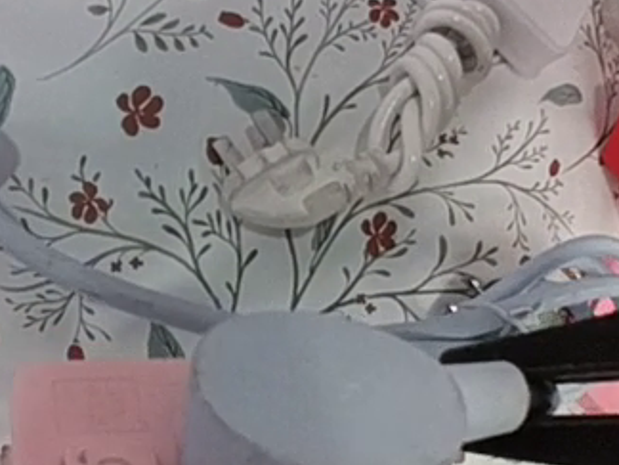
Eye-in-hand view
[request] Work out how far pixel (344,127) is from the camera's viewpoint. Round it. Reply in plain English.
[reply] 0.24 metres from the camera.
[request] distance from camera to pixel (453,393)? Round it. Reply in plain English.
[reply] Approximately 0.08 metres.
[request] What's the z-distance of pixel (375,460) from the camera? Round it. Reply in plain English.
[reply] The depth is 0.07 metres.
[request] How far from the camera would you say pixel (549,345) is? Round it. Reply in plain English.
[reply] Close to 0.09 metres.
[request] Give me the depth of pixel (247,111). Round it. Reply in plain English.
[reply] The depth is 0.22 metres.
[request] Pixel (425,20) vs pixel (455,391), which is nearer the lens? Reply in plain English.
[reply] Pixel (455,391) is nearer the lens.
